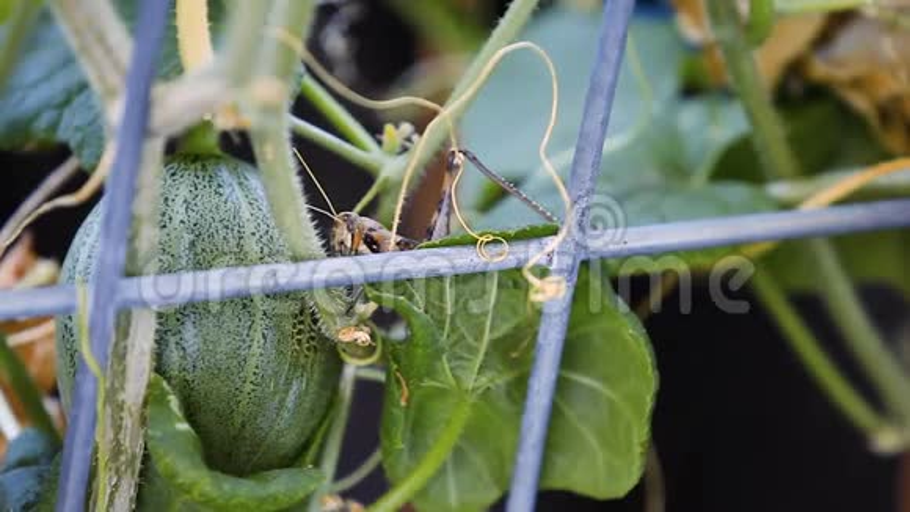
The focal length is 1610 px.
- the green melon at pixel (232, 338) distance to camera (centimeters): 43
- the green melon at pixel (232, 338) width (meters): 0.09
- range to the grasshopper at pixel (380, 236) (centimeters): 45
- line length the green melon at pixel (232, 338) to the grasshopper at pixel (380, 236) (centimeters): 5
